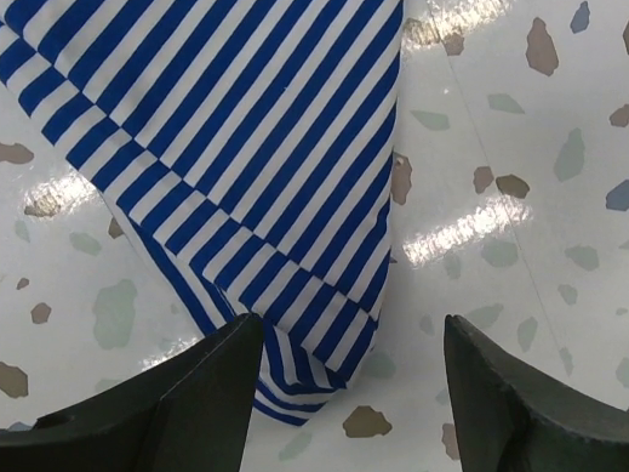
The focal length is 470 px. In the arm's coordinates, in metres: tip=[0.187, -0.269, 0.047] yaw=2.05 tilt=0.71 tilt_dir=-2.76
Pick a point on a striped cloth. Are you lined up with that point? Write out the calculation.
Striped cloth: pixel (217, 86)
Going straight down, the gripper lands at: (347, 300)
Gap right in the image ~ -0.046 m
Gap up in the image ~ 0.078 m
Image right, in the arm's axes = (cos(yaw), sin(yaw)) = (cos(2.05), sin(2.05)) = (-0.461, 0.887)
Image up, in the arm's axes = (-sin(yaw), cos(yaw)) = (-0.887, -0.461)
Move = gap right * image right + gap up * image up = -0.046 * (-0.461, 0.887) + 0.078 * (-0.887, -0.461) = (-0.048, -0.077) m
Target = tip + move = (0.187, -0.269) + (-0.048, -0.077) = (0.139, -0.346) m
Length of the move = sqrt((-0.048)**2 + (-0.077)**2) = 0.091 m
Lined up (within 0.02 m)? 0.091 >= 0.02, so no
